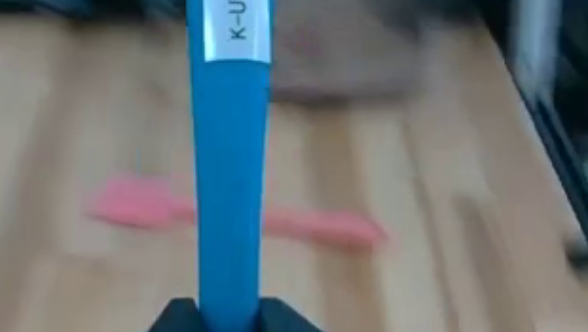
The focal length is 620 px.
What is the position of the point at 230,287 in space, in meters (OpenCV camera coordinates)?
(-0.010, 0.020, 0.098)

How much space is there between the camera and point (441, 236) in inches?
17.12

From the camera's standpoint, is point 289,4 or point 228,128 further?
point 289,4

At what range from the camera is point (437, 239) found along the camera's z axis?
0.433 metres

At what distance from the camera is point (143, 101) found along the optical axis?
0.508 metres

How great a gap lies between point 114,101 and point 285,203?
0.177m

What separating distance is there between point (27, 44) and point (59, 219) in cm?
22.8

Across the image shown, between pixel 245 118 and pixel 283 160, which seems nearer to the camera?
pixel 245 118

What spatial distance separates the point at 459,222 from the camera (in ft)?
1.461

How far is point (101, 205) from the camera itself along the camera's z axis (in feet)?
1.382

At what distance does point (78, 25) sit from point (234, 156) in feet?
1.775

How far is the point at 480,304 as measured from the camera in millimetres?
398

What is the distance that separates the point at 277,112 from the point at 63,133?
0.174 m

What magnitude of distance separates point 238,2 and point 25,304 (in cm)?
31.8

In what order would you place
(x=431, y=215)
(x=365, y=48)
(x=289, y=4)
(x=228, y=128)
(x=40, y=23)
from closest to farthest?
(x=228, y=128)
(x=431, y=215)
(x=289, y=4)
(x=365, y=48)
(x=40, y=23)

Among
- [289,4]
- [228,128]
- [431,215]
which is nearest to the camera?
[228,128]

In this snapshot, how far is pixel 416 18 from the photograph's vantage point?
520 millimetres

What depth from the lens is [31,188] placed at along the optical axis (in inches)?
16.78

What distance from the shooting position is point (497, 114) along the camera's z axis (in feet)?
1.760

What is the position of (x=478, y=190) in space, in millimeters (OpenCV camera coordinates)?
(129, 19, 471)

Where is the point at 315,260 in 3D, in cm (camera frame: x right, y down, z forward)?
(1.3, 6.2, 40.8)

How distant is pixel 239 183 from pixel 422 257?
338 millimetres

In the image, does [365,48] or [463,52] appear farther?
[463,52]
